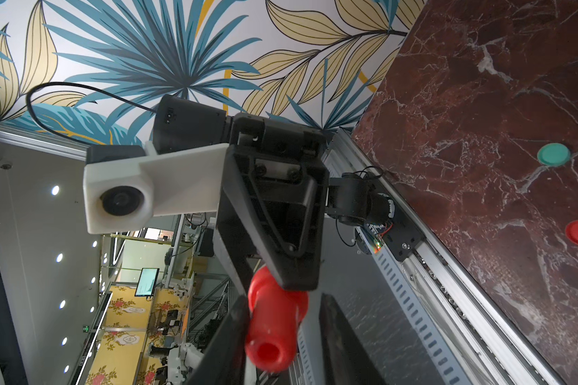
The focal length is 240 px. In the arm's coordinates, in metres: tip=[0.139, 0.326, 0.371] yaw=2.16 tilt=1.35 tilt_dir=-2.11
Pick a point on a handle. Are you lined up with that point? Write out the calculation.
Handle: pixel (271, 328)
Spot straight below the gripper: (297, 307)
Offset right in the image ~ 0.014 m (measured in the arm's xy plane; from this camera angle, the point appears left of the landing spot)
Offset up in the image ~ -0.008 m
Image right, in the arm's axes = (cos(yaw), sin(yaw)) = (cos(2.16), sin(2.16)) = (-0.556, 0.831)
Image up, in the arm's axes = (-sin(yaw), cos(yaw)) = (-0.831, -0.556)
Move = offset right * image right + offset up * image up = 0.014 * (-0.556, 0.831) + (-0.008) * (-0.831, -0.556) = (-0.001, 0.016) m
Target = tip + move = (0.139, 0.326) + (-0.001, 0.016) = (0.138, 0.342) m
Length of the move = sqrt((-0.001)**2 + 0.016**2) = 0.016 m
Lined up (within 0.02 m)? 0.016 < 0.02, so yes
